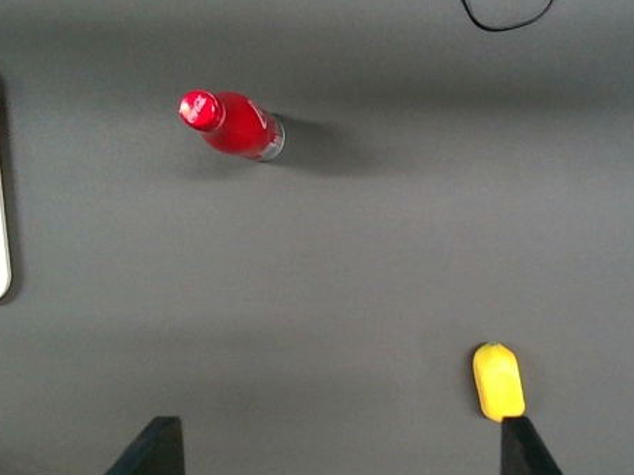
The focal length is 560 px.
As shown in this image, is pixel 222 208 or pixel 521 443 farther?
pixel 222 208

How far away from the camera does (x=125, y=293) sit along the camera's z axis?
64.1cm

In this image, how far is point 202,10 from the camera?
23.81 inches

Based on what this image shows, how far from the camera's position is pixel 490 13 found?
1.874 feet

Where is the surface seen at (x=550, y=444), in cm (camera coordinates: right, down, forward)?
(26.8, 23.9, 62.0)

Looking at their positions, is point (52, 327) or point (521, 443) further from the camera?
point (52, 327)

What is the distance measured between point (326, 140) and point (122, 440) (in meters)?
0.419

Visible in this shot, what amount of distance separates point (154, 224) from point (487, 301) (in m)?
0.375

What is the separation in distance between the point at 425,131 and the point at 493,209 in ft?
0.368

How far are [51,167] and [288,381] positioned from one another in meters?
0.350

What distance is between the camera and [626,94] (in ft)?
1.852

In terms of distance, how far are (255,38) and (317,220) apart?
20.4 cm

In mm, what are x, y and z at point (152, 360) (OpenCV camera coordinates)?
(-183, 139, 648)

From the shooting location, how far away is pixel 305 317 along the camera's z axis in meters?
0.625

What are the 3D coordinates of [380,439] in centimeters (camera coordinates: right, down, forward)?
(7.3, 23.0, 62.9)

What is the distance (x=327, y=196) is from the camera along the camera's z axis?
608mm

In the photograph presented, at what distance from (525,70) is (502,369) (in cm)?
31.7

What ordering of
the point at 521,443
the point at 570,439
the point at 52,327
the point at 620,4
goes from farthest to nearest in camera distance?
the point at 52,327
the point at 570,439
the point at 620,4
the point at 521,443

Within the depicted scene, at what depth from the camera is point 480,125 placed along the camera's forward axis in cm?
58.3

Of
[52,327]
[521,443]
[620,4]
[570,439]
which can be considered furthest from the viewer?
[52,327]

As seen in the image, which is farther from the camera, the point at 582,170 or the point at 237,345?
the point at 237,345

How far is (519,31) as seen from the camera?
57.0 centimetres

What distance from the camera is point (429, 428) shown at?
62.0 cm
